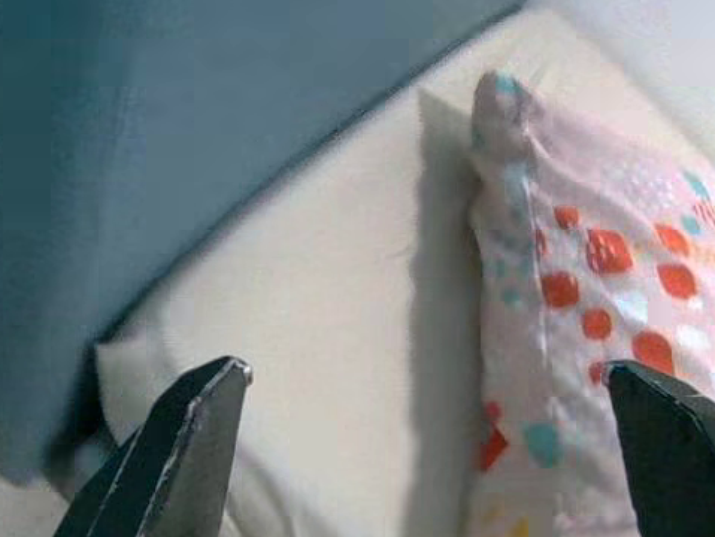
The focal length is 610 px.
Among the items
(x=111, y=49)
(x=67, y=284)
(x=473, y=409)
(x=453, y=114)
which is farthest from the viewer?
(x=453, y=114)

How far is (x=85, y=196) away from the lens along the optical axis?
0.281 meters

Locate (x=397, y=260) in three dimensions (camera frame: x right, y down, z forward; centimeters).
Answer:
(3.5, -0.7, 52.0)

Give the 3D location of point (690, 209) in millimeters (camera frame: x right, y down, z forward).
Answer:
(258, -46, 458)

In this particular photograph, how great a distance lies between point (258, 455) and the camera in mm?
395

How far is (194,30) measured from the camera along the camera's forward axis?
9.75 inches

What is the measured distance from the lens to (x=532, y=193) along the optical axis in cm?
47.1

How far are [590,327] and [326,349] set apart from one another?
18.7 centimetres

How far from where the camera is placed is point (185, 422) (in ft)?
0.275

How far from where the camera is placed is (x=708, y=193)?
1.602 ft

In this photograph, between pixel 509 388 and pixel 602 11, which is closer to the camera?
pixel 509 388

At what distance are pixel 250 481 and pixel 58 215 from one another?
0.682 ft

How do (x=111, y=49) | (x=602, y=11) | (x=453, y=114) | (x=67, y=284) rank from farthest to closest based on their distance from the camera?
(x=602, y=11) > (x=453, y=114) > (x=67, y=284) > (x=111, y=49)

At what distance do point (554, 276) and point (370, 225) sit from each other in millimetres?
173

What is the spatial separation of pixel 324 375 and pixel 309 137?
0.191 meters

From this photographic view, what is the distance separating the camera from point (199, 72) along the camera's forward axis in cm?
27.3

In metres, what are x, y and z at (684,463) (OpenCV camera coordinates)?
(0.047, 0.028, 0.082)

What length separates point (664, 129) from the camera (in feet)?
3.067

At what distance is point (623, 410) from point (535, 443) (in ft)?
0.942

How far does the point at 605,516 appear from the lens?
319mm

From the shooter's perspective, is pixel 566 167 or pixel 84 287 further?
pixel 566 167

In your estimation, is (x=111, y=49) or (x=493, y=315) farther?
(x=493, y=315)

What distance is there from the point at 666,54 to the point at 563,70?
18.5 cm
